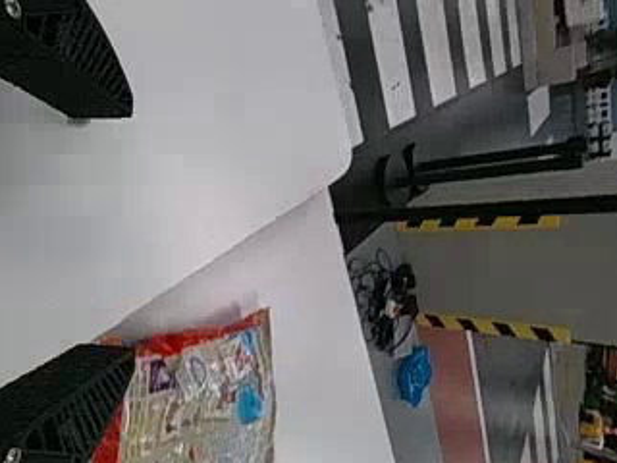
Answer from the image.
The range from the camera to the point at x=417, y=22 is 2.73 m.
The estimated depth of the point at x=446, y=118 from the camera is 3.13 m.
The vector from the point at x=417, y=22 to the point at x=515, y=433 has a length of 4.22 m.
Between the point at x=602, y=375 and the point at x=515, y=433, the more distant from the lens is the point at x=602, y=375.
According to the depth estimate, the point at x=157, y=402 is 0.34 m from the camera.
